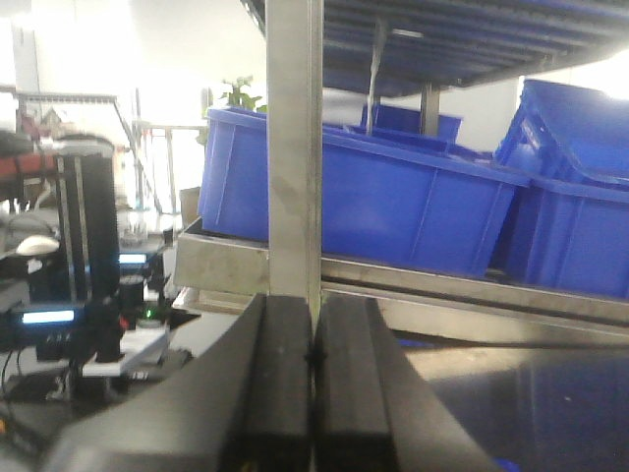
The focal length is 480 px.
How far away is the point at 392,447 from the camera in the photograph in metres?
0.067

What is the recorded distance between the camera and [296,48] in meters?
0.528

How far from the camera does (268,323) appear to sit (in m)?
0.104

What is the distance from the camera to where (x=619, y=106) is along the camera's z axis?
888mm

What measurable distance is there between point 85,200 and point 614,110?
1.244m

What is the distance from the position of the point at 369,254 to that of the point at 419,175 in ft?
0.441

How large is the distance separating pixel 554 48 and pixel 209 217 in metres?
1.228

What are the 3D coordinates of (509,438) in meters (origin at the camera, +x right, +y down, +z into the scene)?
(0.187, 0.202, 0.441)

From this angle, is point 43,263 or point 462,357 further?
point 43,263

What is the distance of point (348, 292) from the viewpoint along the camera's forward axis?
603 millimetres

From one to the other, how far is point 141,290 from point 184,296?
616 millimetres

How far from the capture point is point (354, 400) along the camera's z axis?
7.7cm

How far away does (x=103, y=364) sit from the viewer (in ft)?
4.110

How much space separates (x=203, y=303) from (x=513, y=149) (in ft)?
1.923

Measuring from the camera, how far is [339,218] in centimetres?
70.1

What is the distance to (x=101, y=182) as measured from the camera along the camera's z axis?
4.512ft

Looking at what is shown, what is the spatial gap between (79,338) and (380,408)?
1.322 meters

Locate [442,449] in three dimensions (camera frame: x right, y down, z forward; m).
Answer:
(0.019, 0.032, 0.066)

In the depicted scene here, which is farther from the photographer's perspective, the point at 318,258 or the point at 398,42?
the point at 398,42

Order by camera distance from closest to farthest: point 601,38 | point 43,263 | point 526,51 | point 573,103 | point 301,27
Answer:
point 301,27 < point 573,103 < point 601,38 < point 43,263 < point 526,51

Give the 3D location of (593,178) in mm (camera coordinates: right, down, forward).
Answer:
(384, -46, 646)

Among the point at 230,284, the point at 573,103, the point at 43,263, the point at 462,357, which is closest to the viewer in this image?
the point at 462,357
